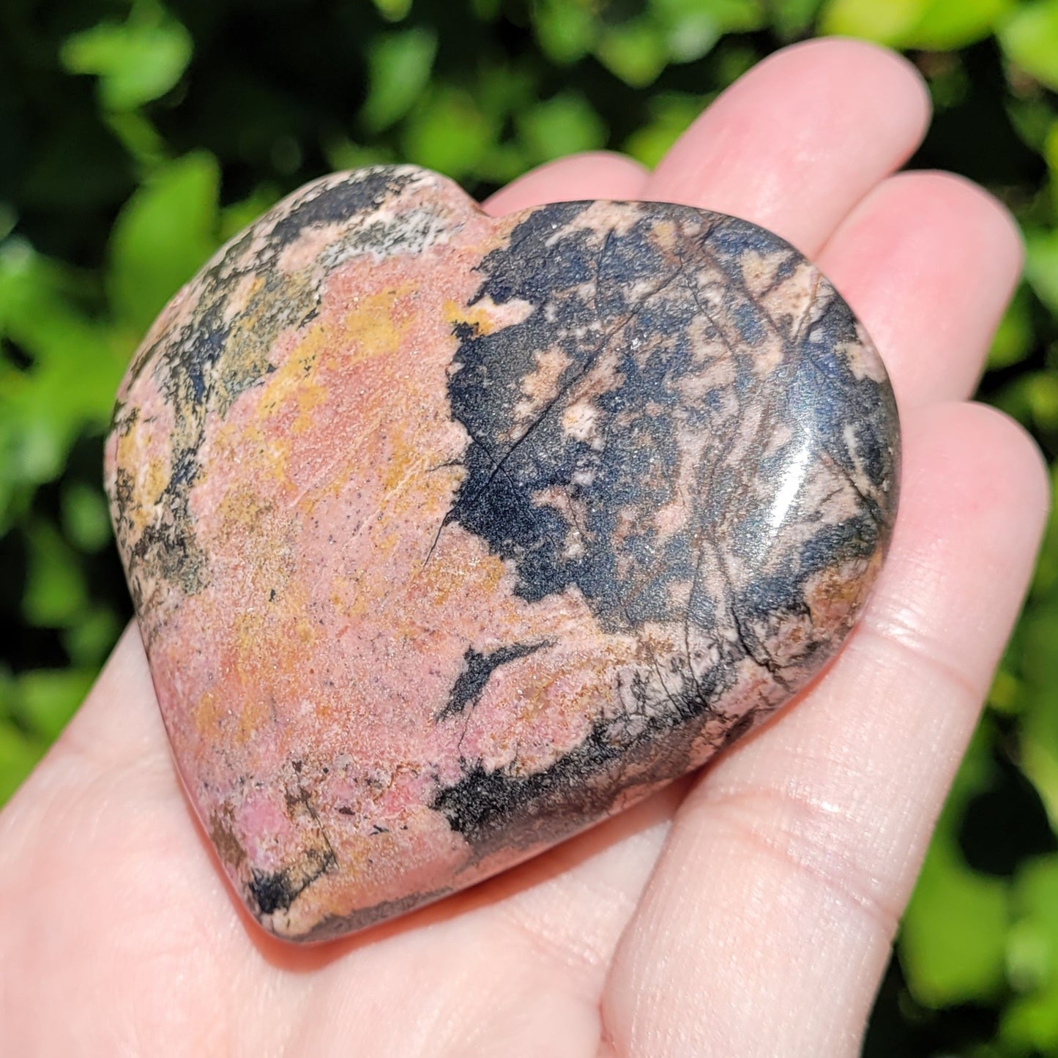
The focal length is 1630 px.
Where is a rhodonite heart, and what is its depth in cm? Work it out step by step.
Position in the image: (482, 522)
Endpoints: (164, 717), (846, 310)
Size in pixels = sqrt((846 - 164)^2 + (717 - 310)^2) = 794 px
Physical size ≈ 6.7 cm
Distance from the camera = focal length * physical size / size in pixels = 1630 * 6.7 / 794 = 13.8 cm
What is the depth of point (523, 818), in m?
0.13
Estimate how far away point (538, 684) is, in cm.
13.3
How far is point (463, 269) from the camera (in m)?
0.14
